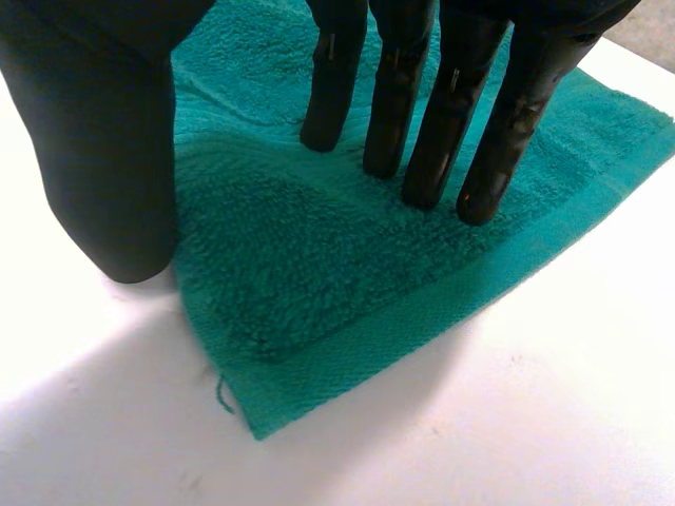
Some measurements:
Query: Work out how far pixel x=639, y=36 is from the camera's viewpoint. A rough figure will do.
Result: Roughly 55 centimetres.
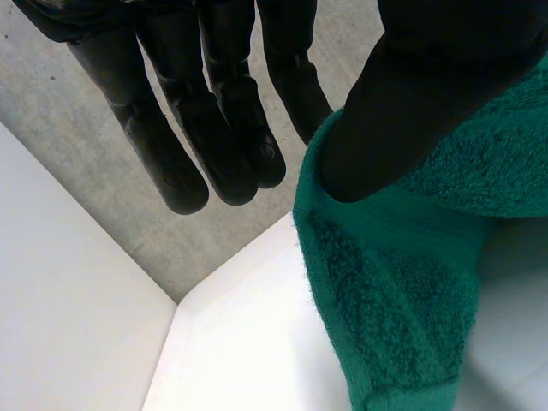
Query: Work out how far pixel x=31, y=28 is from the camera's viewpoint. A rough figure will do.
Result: Roughly 57 centimetres.
